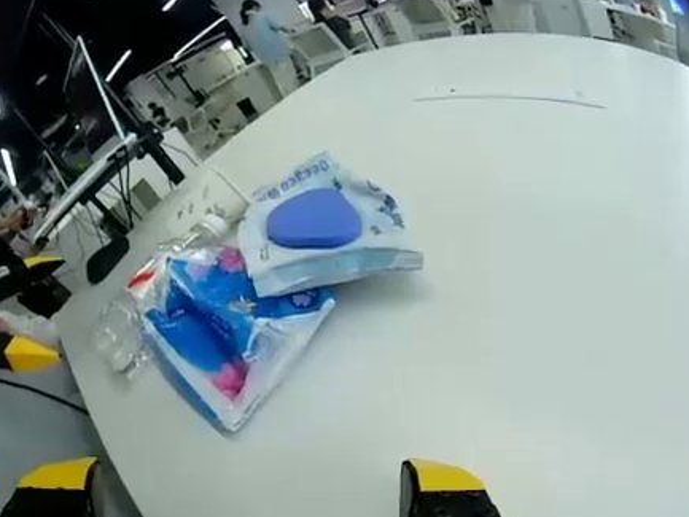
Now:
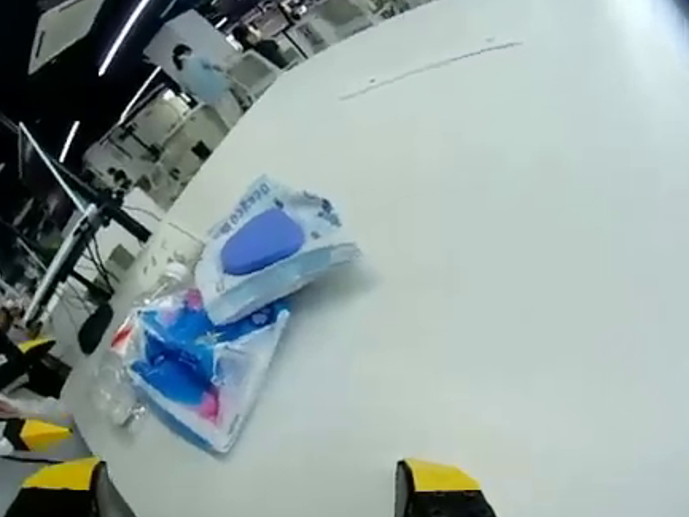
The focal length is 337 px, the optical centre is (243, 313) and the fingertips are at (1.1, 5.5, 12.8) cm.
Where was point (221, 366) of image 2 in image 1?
[257, 343]
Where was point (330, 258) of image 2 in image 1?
[393, 261]
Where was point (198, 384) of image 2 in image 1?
[223, 353]
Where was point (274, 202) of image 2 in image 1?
[332, 182]
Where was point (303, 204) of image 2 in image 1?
[364, 194]
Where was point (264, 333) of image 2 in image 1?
[309, 318]
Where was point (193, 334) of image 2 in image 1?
[225, 297]
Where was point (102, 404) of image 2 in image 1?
[103, 344]
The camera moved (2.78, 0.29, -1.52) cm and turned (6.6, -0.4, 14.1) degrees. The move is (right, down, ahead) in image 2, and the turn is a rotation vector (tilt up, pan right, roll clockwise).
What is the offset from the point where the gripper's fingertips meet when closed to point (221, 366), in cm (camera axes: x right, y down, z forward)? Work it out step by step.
In image 1: (257, 343)
Lens distortion: small
With the camera's turn undone = (257, 343) rotated by (-6.6, 0.4, -14.1) degrees = (271, 378)
Shift in x = 271 - 221 = 50 px
Pixels from centre = 271 - 243 = 28 px
Depth = (focal length * move right - pixels from centre * move ahead) / shift = (337 * 2.78 - 28 * (-1.52)) / 50 = (936.86 - (-42.56)) / 50 = 979.42 / 50 = 19.6 cm
Right of the camera = (x - centre x) * depth / focal length = (221 - 243) * 19.6 / 337 = -1.3 cm
Down from the camera = (y - centre y) * depth / focal length = (366 - 313) * 19.6 / 337 = 3.1 cm
Offset = (right, down, depth) - fingertips = (-1.3, 3.1, 19.6) - (1.1, 5.5, 12.8) = (-2.4, -2.4, 6.8) cm
Would the fingertips close on that exact spot? no
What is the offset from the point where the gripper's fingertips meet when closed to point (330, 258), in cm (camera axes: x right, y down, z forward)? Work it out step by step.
In image 1: (393, 261)
Lens distortion: too large to triangulate
Estimated depth ~ 19.9 cm
Right of the camera ~ 5.3 cm
Down from the camera ~ -3.3 cm
Offset = (right, down, depth) - fingertips = (5.3, -3.3, 19.9) - (1.1, 5.5, 12.8) = (4.2, -8.8, 7.1) cm
Would the fingertips close on that exact spot? no
